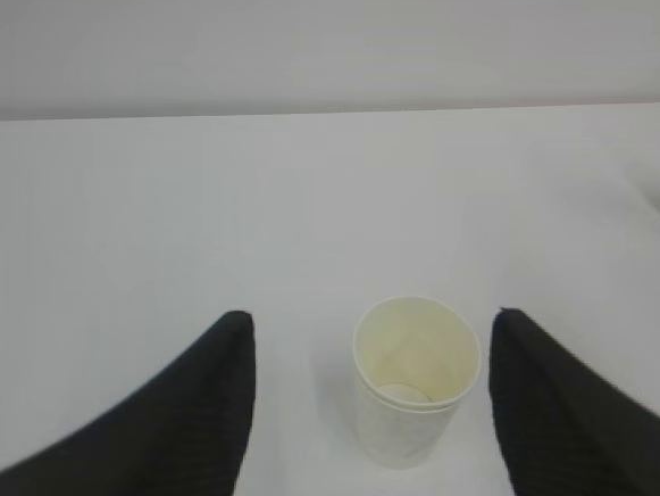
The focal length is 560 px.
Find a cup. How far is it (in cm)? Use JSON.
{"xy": [417, 358], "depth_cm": 36.2}
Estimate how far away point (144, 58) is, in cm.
59.0
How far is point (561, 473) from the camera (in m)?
0.08
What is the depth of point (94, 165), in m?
0.54
